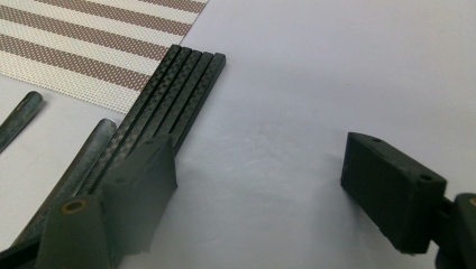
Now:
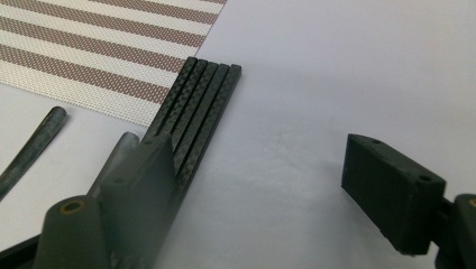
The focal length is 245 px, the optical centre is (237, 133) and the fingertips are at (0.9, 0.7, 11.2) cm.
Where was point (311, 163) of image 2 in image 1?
[293, 155]
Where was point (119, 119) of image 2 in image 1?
[97, 105]
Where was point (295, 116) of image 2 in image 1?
[279, 107]
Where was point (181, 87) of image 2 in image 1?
[162, 75]
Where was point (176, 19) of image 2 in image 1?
[163, 7]
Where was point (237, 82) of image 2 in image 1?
[221, 71]
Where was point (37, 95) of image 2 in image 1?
[13, 80]
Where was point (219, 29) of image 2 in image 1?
[206, 19]
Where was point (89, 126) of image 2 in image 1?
[65, 112]
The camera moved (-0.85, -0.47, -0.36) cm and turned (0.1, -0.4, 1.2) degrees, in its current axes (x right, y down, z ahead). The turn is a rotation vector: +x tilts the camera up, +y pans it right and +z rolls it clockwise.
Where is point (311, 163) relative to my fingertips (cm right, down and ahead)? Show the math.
Same point in image 1: (293, 155)
Lens distortion: small
With the camera's turn undone = (293, 155) rotated by (-0.1, 0.4, -1.2) degrees = (295, 154)
Shift in x = 295 - 311 = -16 px
Pixels from centre = 295 - 237 = 58 px
Depth = (focal length * move right - pixels from centre * move ahead) / shift = (245 * (-0.85) - 58 * (-0.36)) / (-16) = (-208.25 - (-20.88)) / (-16) = -187.37 / (-16) = 11.7 cm
Right of the camera = (x - centre x) * depth / focal length = (311 - 237) * 11.7 / 245 = 3.5 cm
Down from the camera = (y - centre y) * depth / focal length = (163 - 133) * 11.7 / 245 = 1.4 cm
Offset = (right, down, depth) - fingertips = (3.5, 1.4, 11.7) - (0.9, 0.7, 11.2) = (2.6, 0.7, 0.5) cm
Between the fingers? maybe
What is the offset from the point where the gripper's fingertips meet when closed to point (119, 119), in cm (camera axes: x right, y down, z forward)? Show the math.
Same point in image 1: (97, 105)
Lens distortion: small
With the camera's turn undone = (97, 105) rotated by (-0.1, 0.4, -1.2) degrees = (99, 108)
Shift in x = 99 - 119 = -20 px
Pixels from centre = 99 - 237 = -138 px
Depth = (focal length * move right - pixels from centre * move ahead) / shift = (245 * (-0.85) - (-138) * (-0.36)) / (-20) = (-208.25 - 49.68) / (-20) = -257.93 / (-20) = 12.9 cm
Right of the camera = (x - centre x) * depth / focal length = (119 - 237) * 12.9 / 245 = -6.2 cm
Down from the camera = (y - centre y) * depth / focal length = (119 - 133) * 12.9 / 245 = -0.7 cm
Offset = (right, down, depth) - fingertips = (-6.2, -0.7, 12.9) - (0.9, 0.7, 11.2) = (-7.1, -1.4, 1.7) cm
Between the fingers? no
